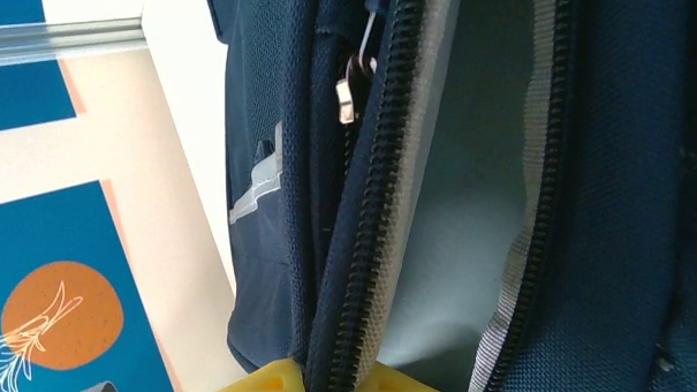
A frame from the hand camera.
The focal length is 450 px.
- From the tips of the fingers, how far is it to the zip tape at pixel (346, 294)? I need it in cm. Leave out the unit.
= 3
